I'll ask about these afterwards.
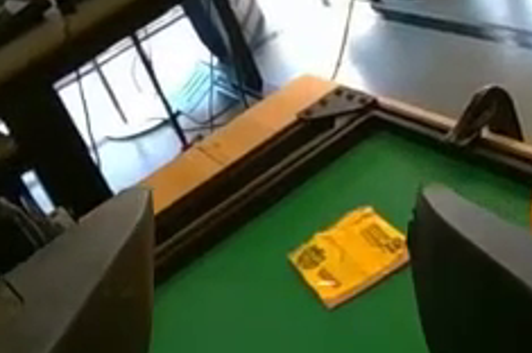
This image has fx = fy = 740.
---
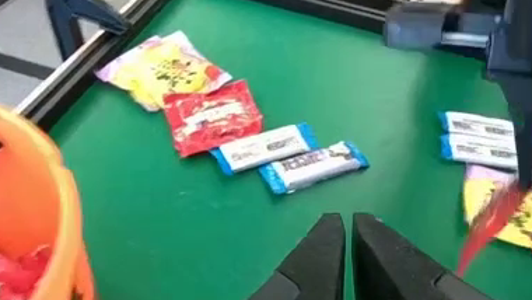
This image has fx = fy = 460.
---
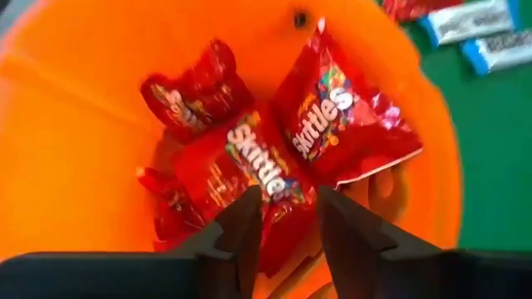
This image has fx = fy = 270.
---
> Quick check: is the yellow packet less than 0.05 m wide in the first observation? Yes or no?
No.
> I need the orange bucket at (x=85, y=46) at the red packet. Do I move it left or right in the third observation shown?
Right.
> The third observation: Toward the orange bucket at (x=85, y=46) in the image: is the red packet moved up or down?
Up.
